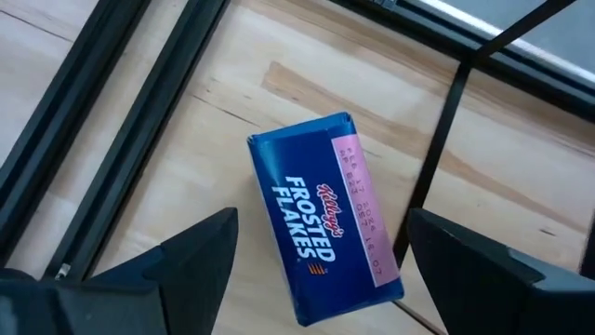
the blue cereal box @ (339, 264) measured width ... 38 millimeters.
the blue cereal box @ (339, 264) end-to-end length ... 67 millimeters.
